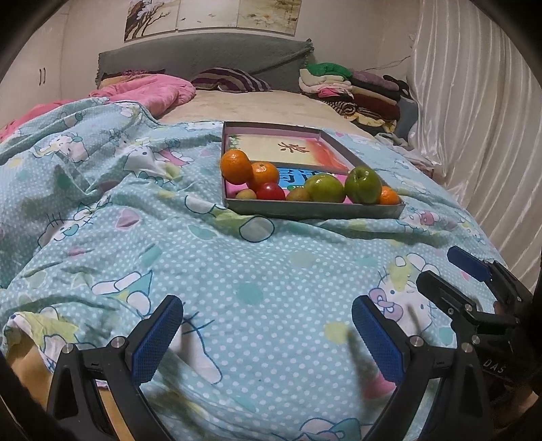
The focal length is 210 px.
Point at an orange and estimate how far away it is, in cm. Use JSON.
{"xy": [236, 167], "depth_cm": 19.9}
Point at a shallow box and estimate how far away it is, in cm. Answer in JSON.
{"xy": [301, 152], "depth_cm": 34.6}
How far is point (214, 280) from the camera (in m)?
0.140
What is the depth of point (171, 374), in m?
0.089
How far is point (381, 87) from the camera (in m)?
1.299
